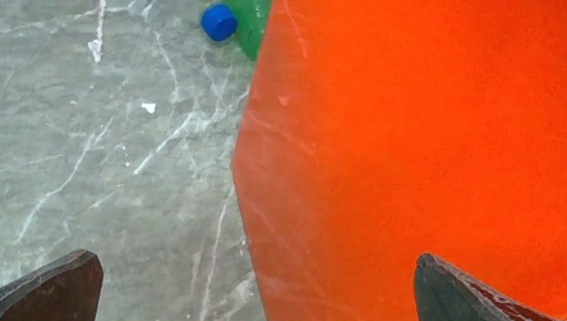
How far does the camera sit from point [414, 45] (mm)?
197 millimetres
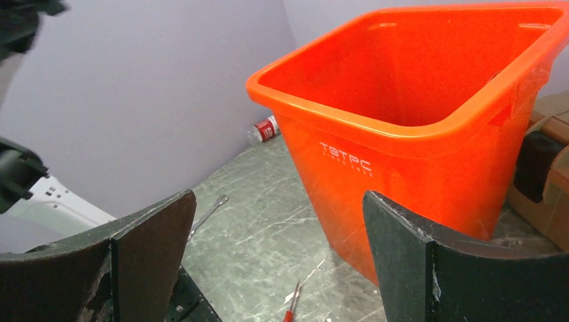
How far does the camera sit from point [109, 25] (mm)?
673 millimetres
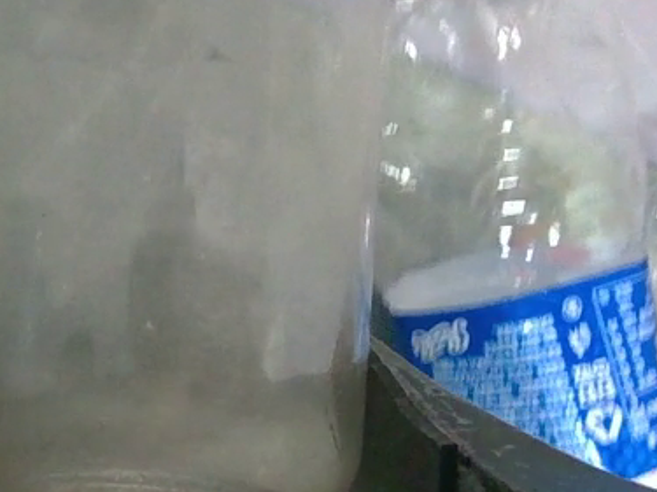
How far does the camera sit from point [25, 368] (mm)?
112 millimetres
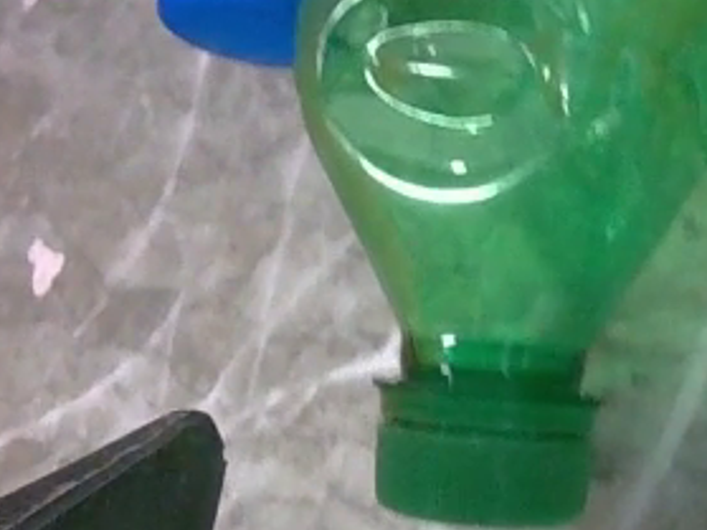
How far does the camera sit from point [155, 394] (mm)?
230 millimetres
